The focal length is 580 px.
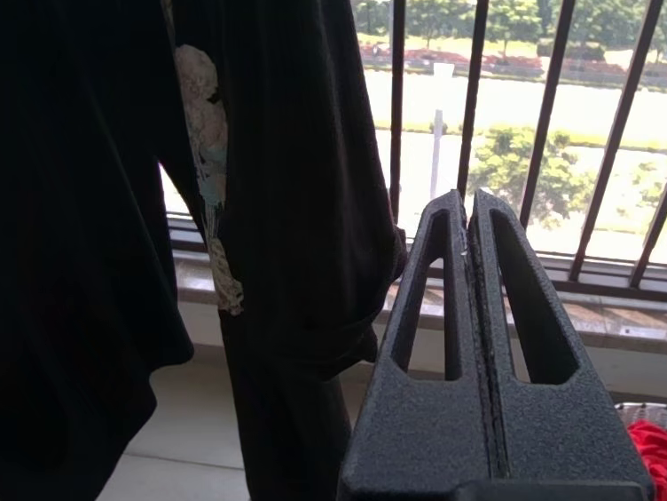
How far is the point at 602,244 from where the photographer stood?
1129 mm

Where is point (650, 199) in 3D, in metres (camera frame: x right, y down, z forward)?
(0.599, -0.097, 1.031)

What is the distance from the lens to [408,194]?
1.134 m

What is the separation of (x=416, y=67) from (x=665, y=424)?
2.386 ft

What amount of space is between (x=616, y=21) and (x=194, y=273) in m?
0.933

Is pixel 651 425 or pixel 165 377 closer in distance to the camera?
pixel 651 425

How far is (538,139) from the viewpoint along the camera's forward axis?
3.155 ft

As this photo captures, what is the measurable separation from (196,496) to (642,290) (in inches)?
38.82

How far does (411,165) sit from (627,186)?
40.5 centimetres

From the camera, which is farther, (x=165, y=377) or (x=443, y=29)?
(x=165, y=377)

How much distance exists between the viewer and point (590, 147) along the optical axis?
977 millimetres

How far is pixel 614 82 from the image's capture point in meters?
0.887

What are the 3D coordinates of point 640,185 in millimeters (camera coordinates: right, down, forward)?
(570, -121, 1013)

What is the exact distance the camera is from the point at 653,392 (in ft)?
3.932

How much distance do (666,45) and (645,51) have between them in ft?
0.114

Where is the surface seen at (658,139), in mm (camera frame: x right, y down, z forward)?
(564, -193, 941)

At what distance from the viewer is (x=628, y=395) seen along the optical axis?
48.05 inches

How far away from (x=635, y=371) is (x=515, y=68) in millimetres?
697

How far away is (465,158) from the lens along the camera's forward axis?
1.022 m

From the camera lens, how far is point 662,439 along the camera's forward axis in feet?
2.774
